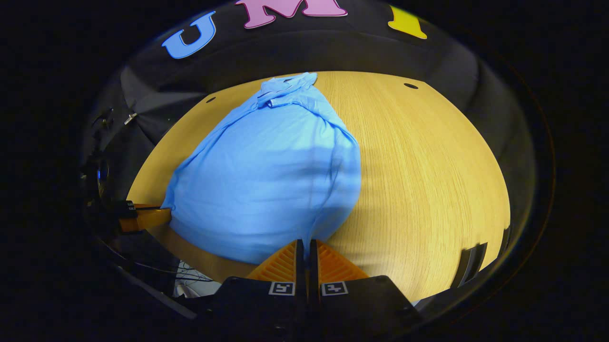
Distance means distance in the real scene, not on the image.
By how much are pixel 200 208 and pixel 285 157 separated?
151mm

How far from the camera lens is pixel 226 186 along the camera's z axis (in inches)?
7.70

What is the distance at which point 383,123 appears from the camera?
0.24 metres

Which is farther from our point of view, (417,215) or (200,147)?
(200,147)

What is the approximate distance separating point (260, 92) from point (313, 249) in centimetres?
48.9

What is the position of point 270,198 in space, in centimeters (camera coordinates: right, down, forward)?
(-4.2, 3.2, 17.7)

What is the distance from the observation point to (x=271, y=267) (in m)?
0.09

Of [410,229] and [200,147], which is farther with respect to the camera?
[200,147]

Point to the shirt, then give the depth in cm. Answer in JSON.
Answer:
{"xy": [271, 171], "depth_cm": 20.1}

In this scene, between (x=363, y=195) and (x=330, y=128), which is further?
(x=330, y=128)

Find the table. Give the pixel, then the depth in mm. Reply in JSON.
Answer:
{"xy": [428, 166], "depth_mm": 169}

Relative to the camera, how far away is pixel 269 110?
12.11 inches

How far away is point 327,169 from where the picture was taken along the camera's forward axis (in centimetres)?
18.9

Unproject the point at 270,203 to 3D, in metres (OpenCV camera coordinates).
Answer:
(-0.041, 0.038, 0.174)

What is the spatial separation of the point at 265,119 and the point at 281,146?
10.5 centimetres

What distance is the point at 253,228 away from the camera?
0.16m

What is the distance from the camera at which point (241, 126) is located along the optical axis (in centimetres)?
28.4

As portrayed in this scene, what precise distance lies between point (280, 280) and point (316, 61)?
0.71 metres

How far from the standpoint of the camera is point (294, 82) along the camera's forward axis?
40.0 cm
